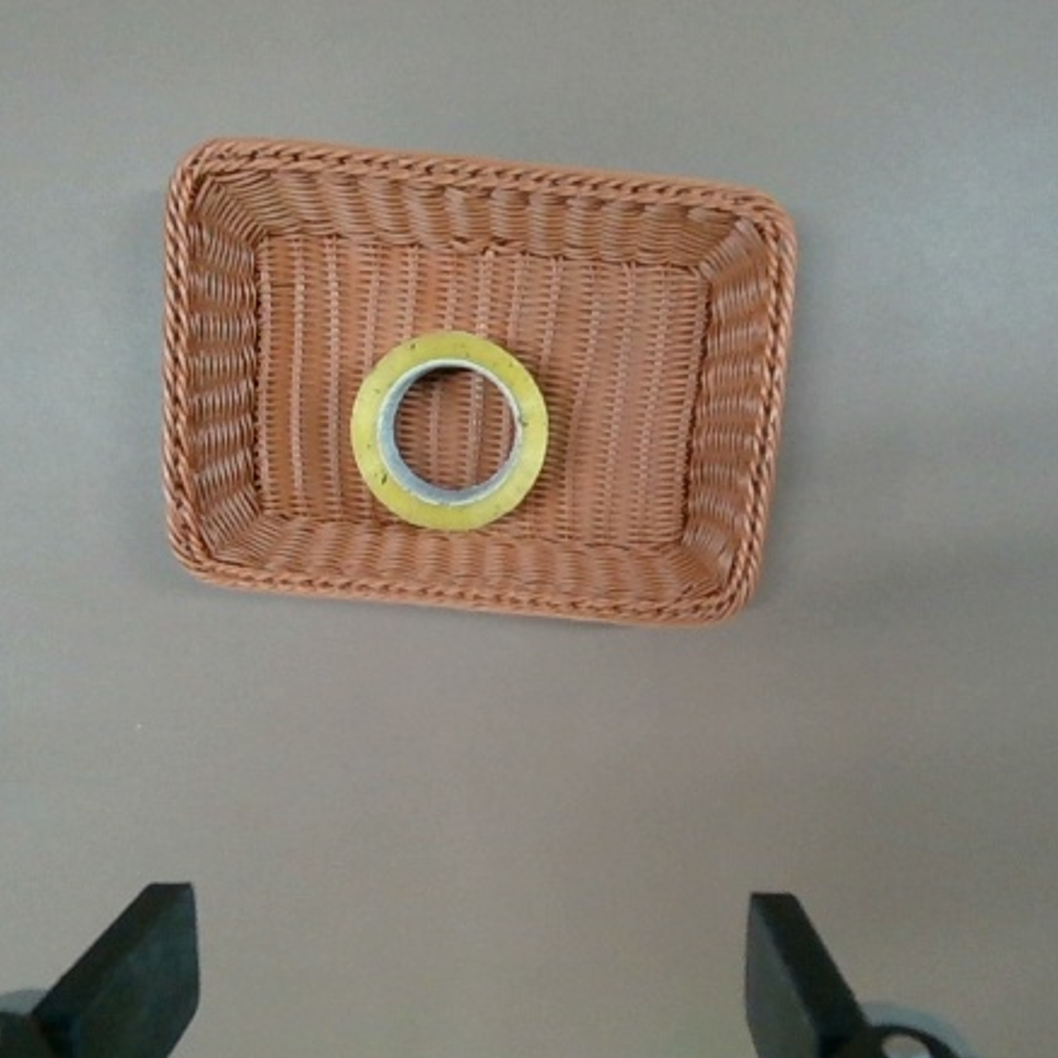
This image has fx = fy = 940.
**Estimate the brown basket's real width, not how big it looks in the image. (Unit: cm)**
24.5 centimeters

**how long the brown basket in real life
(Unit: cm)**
34.5 centimeters

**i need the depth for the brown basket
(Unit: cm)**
56.9 centimeters

